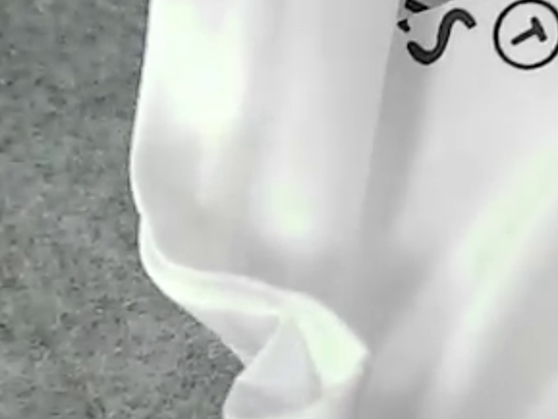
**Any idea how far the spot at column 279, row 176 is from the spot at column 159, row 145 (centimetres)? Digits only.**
2.1

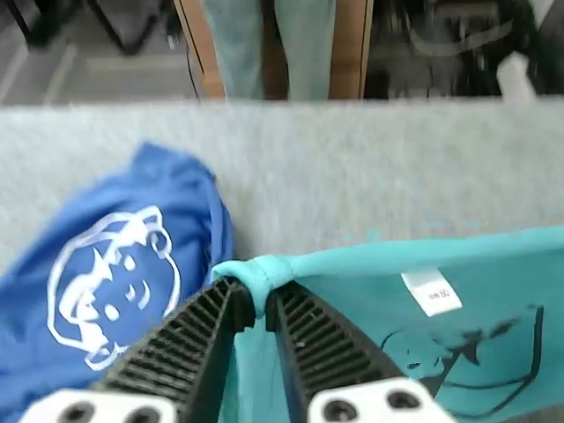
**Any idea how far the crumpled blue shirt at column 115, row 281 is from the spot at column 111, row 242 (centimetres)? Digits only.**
4.2

